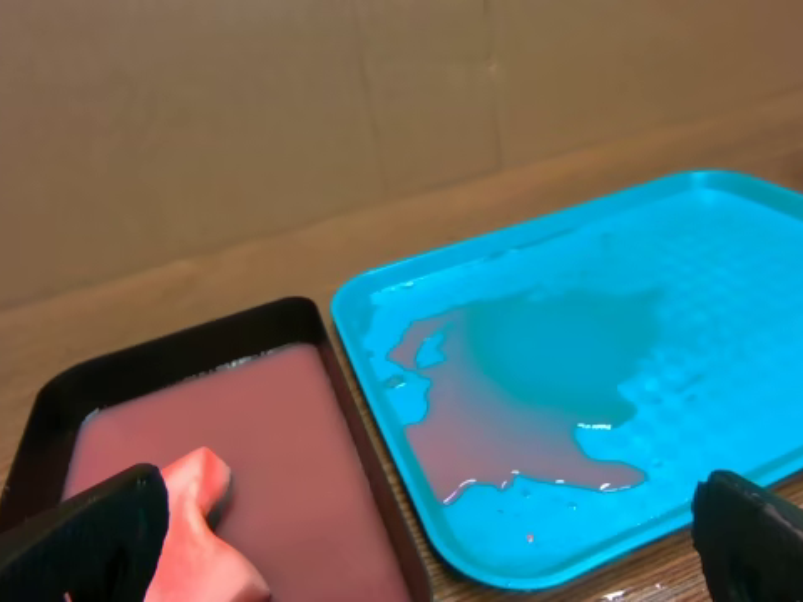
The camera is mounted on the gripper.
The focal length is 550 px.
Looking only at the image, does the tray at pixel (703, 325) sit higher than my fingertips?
Yes.
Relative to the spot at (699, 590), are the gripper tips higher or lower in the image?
In the image, the gripper tips appear higher than the spot at (699, 590).
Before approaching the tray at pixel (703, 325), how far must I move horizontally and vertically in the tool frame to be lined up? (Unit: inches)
Shift 7.3 inches to the right and 4.1 inches down.
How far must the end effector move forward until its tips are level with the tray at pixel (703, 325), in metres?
0.254 metres along the approach axis.
